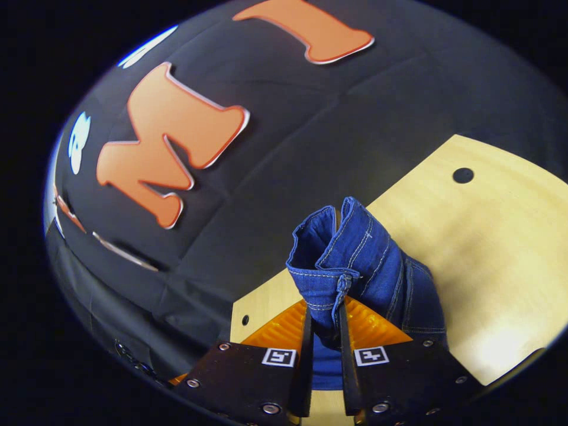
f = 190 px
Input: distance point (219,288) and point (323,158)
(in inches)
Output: 23.8 in
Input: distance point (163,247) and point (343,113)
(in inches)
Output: 22.9 in
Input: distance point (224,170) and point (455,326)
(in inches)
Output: 19.6 in
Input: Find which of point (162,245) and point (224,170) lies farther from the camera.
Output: Point (162,245)
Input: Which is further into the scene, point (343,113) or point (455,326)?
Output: Point (343,113)
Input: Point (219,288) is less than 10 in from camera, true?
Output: No
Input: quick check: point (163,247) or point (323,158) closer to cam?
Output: Point (323,158)
